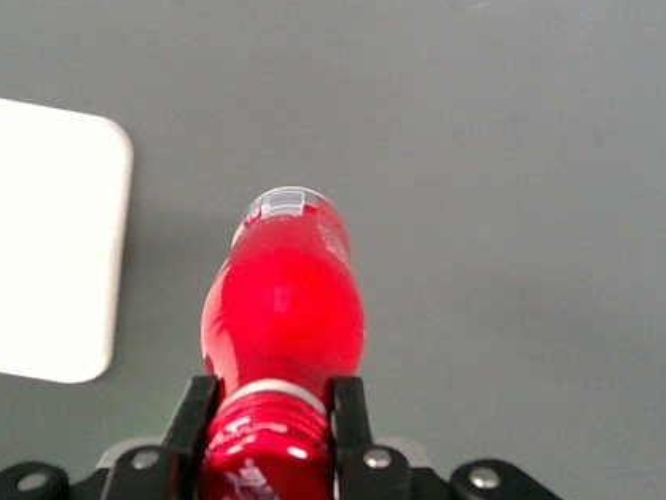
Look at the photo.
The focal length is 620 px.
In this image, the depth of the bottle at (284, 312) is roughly 6 inches.
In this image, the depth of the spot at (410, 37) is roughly 20 inches.
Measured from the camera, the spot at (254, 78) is 21 inches away.
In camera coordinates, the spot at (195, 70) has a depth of 20 inches.
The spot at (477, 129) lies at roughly 21 inches from the camera.
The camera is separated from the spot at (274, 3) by 20 inches.
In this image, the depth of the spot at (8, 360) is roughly 22 inches.
